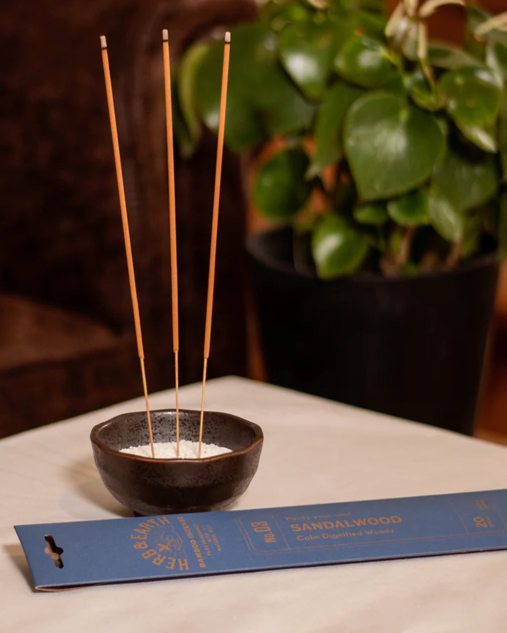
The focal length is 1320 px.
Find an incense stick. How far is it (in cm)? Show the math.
Pixel: (213, 227)
Endpoints: (200, 455), (228, 34)
Apparent size = √((228 − 200)² + (455 − 34)²) = 422 px
Actual size ≈ 20.1 cm
Distance from the camera = focal length × actual size / apparent size = 1320 × 20.1 / 422 = 62.9 cm
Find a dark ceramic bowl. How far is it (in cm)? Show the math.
Pixel: (176, 474)
Endpoints: (95, 463), (258, 459)
Apparent size = √((258 − 95)² + (463 − 459)²) = 163 px
Actual size ≈ 7.9 cm
Distance from the camera = focal length × actual size / apparent size = 1320 × 7.9 / 163 = 64.0 cm
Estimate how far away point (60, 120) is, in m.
1.19
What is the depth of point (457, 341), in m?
1.05
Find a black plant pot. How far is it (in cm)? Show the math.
Pixel: (376, 335)
Endpoints: (257, 304), (483, 359)
Apparent size = √((483 − 257)² + (359 − 304)²) = 233 px
Actual size ≈ 18.4 cm
Distance from the camera = focal length × actual size / apparent size = 1320 × 18.4 / 233 = 104.2 cm
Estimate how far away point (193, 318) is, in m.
1.24
